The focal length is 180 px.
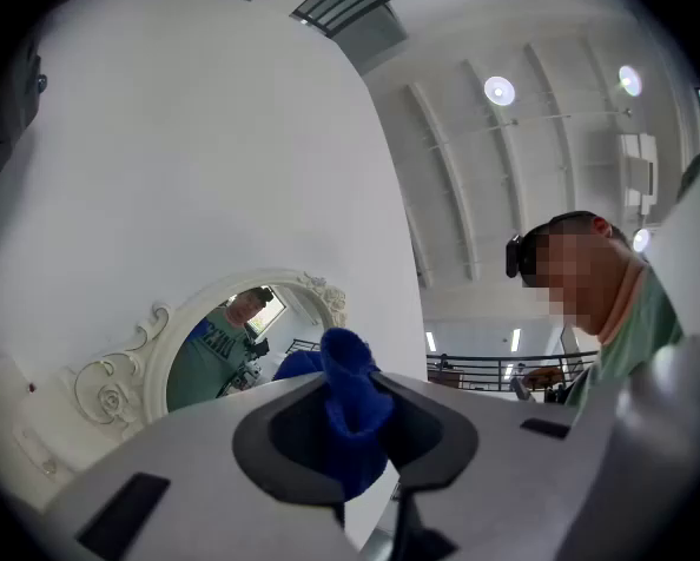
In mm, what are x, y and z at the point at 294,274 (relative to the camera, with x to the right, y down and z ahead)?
(-173, -20, 535)

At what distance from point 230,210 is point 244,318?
1.015ft

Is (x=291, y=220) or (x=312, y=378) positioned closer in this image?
(x=312, y=378)

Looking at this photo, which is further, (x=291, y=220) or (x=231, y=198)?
(x=291, y=220)

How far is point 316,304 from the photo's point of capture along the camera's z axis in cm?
64.3

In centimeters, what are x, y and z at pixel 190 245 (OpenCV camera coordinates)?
(-37.6, -8.4, 33.3)

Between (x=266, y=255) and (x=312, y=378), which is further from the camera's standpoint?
(x=266, y=255)

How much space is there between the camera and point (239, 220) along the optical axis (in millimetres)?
441

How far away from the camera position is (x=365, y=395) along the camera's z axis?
0.285 ft

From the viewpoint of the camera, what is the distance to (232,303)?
17.13 inches

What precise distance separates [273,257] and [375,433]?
0.525 metres

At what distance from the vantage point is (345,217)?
84.2 centimetres

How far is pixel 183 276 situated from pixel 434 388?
0.484 meters

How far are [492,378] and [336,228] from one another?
14.809ft

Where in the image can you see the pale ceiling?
(468, 172)

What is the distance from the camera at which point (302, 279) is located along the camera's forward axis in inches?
21.91

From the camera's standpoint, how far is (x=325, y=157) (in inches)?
30.61

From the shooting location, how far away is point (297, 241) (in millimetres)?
594
